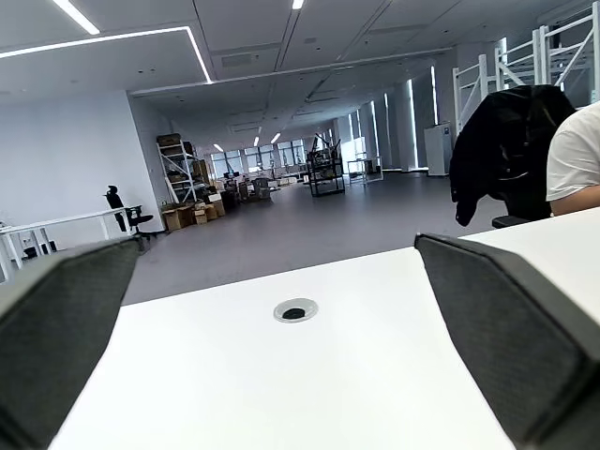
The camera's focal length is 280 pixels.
Find the depth of pixel (74, 249). In m, please. No need to be exact.
=> around 0.07 m
What's the camera depth reading for pixel (584, 315), in m? No need to be exact.
=> around 0.05 m
Pixel (385, 394) vs pixel (65, 282): is the first one nearer the camera? Yes or no?
=> no
Report the depth value at pixel (268, 339). In m, please. No need to be exact.
=> around 0.35 m
Is it the case that pixel (492, 272) is closer to the camera than pixel (576, 177)? Yes or no?
=> yes
If you stretched a string from pixel (65, 282) straight to pixel (492, 272), how long would it be, in m? No need to be exact.
=> around 0.09 m
In three-dimensional space, how far apart are pixel (268, 339) and pixel (584, 315), in m? No need to be exact.
=> around 0.33 m
